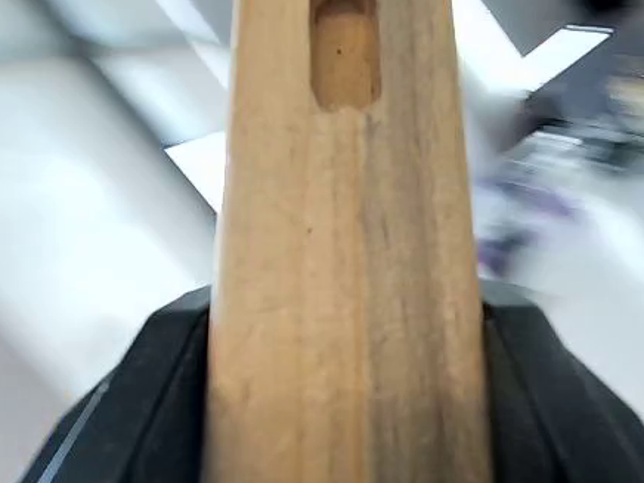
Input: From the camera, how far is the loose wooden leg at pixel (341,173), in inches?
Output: About 3.0 inches from the camera.
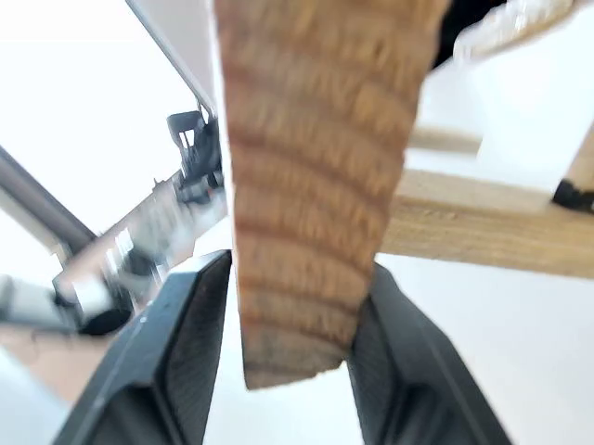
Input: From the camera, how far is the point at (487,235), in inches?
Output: About 3.7 inches from the camera.
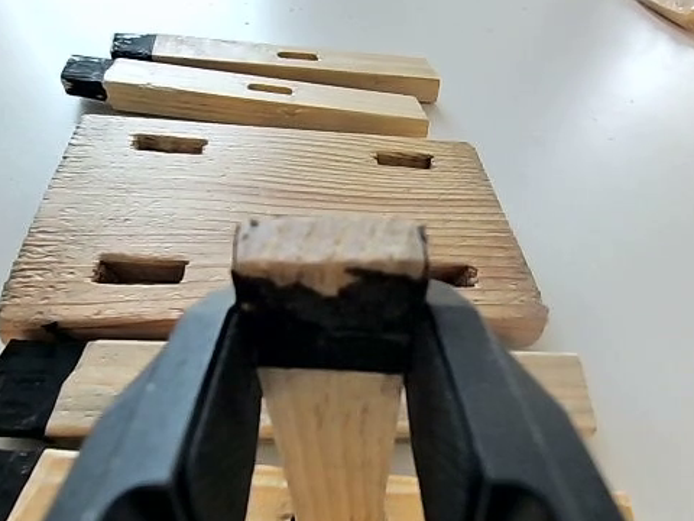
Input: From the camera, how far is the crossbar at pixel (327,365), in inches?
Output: About 3.3 inches from the camera.
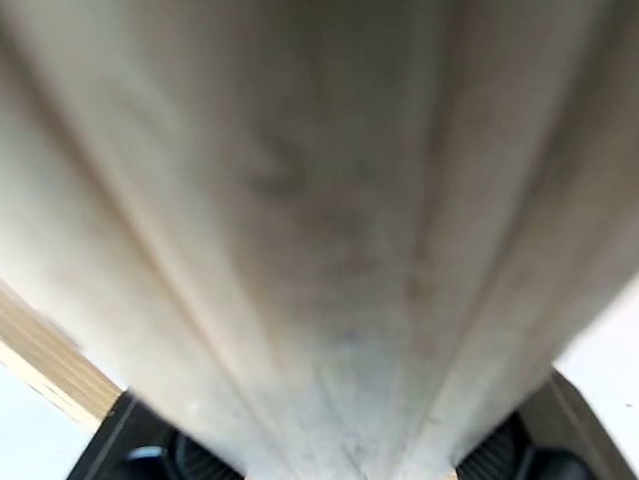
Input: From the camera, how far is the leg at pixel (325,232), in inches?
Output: About 1.8 inches from the camera.
